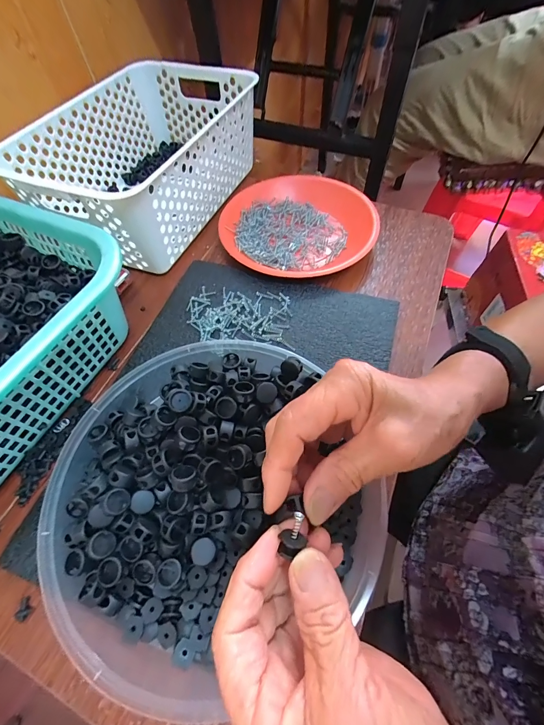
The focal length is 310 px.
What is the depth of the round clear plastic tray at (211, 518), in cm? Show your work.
Opposite edges: (211, 340), (211, 724)
Actual size: about 28.5 cm
Size in pixels = 724 - 340 = 384 px
Depth = focal length * actual size / size in pixels = 310 * 28.5 / 384 = 23.0 cm
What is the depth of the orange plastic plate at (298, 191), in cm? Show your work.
Opposite edges: (218, 226), (379, 226)
Actual size: about 20.4 cm
Size in pixels = 379 - 218 = 161 px
Depth = focal length * actual size / size in pixels = 310 * 20.4 / 161 = 39.3 cm
